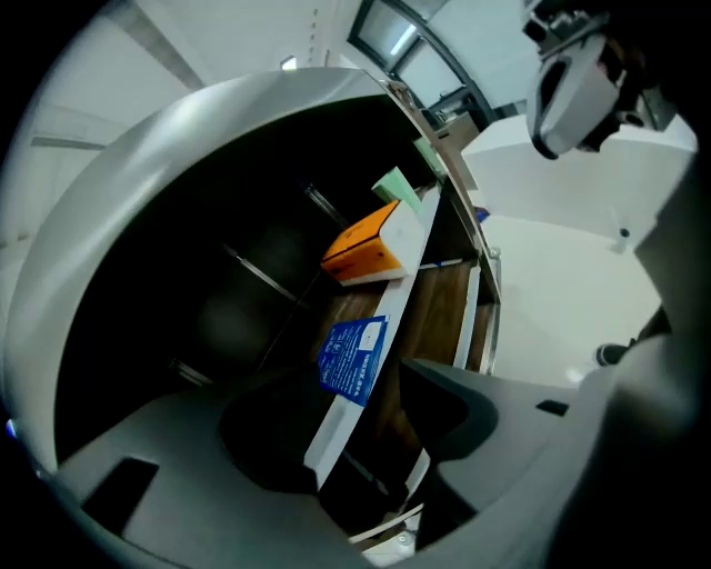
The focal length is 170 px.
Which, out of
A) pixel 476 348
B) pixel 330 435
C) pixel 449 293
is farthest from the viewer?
pixel 476 348

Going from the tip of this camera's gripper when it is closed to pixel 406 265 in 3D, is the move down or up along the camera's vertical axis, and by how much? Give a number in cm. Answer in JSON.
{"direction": "up", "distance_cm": 7.5}

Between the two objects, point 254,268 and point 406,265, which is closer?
point 406,265

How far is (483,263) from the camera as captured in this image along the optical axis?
1.606 ft

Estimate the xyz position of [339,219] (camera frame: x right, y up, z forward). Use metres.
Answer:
(-0.074, 0.263, 0.663)

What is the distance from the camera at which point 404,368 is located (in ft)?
0.27

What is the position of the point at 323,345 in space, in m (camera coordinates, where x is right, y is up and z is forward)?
(-0.051, -0.094, 0.243)

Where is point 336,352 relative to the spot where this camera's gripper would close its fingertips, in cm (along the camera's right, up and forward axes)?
(-3.5, -3.7, 9.6)

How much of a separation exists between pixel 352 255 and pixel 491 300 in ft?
2.31

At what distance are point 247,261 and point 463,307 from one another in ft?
2.14

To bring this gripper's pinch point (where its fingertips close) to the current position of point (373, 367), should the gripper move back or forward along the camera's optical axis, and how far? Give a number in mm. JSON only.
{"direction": "forward", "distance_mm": 48}

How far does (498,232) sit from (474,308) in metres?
0.98

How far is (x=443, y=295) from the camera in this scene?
50.5 centimetres

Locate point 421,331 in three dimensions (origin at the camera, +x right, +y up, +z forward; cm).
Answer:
(19.4, -14.7, 47.6)

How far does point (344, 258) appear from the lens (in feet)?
0.78

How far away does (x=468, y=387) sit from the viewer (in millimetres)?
47

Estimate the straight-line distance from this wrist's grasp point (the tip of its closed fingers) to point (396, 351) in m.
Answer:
0.43

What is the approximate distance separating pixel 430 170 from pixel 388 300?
0.36m

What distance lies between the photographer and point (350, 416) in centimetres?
14.9

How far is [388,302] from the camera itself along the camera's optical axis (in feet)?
0.70

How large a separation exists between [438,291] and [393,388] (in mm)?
334

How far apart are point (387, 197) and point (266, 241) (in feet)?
1.32

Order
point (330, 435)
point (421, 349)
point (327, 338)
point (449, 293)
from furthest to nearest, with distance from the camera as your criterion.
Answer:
point (449, 293)
point (421, 349)
point (327, 338)
point (330, 435)

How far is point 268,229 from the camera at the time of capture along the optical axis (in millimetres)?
499

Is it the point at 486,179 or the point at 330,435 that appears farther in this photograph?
the point at 486,179

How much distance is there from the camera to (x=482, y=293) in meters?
0.61
